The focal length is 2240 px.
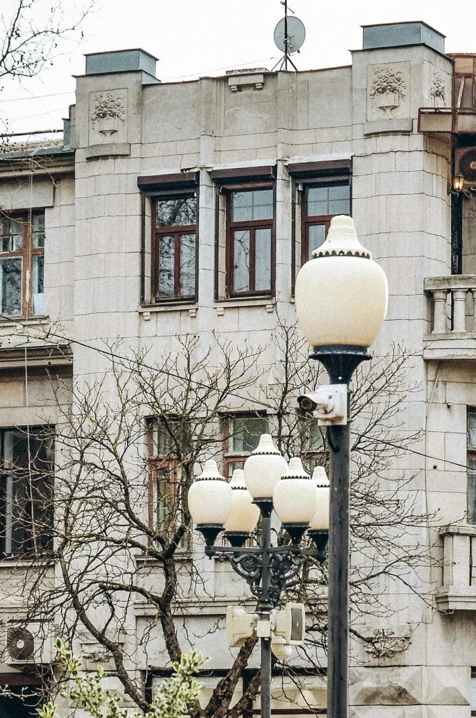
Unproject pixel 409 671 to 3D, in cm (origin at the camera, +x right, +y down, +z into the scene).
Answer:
(256, 469, 3333)

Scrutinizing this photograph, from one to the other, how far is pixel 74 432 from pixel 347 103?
265 inches

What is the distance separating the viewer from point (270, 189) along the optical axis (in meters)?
35.9

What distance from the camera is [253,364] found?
34.6m

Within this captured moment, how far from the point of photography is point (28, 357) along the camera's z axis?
36.1 metres

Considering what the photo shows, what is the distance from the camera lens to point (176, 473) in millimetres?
33127

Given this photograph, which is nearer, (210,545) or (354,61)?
(210,545)

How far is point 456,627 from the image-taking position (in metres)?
33.7

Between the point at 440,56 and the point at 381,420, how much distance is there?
601 centimetres

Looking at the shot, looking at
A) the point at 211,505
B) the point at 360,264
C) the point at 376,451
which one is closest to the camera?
the point at 360,264

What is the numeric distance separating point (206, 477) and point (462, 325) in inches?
489

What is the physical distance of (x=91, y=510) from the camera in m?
32.5

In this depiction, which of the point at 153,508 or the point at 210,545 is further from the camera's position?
the point at 153,508

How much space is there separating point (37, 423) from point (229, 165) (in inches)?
216

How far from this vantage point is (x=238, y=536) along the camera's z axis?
23.2 m

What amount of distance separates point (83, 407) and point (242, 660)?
23.9ft

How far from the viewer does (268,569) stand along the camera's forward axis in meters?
22.6

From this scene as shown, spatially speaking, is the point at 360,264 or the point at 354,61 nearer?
the point at 360,264

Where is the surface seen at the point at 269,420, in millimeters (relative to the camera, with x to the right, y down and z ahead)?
(459, 909, 33016)

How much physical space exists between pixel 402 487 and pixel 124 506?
4.51 metres

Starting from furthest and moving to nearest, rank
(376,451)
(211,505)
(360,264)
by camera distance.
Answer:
(376,451), (211,505), (360,264)

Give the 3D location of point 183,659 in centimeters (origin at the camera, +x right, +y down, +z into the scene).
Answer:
(-30, 168, 1247)

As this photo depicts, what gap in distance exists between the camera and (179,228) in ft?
120
